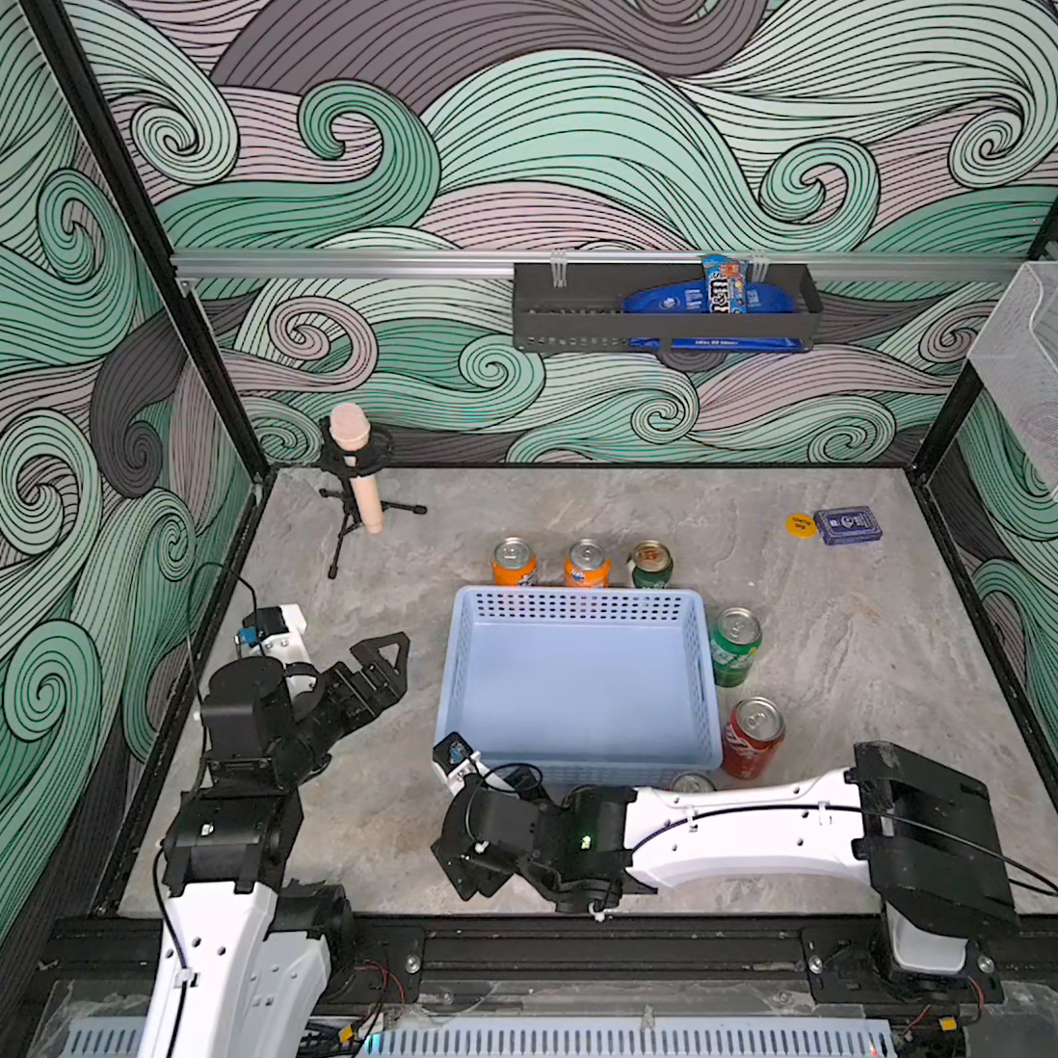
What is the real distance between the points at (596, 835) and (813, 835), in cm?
17.1
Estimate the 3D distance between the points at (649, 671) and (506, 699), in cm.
20.6
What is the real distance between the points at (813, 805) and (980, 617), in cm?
79.6
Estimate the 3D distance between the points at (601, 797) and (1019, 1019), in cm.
54.0
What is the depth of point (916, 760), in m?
0.469
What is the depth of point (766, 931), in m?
0.776
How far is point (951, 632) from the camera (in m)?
1.024
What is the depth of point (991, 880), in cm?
44.9
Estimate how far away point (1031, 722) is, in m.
0.987
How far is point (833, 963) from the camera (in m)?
0.733
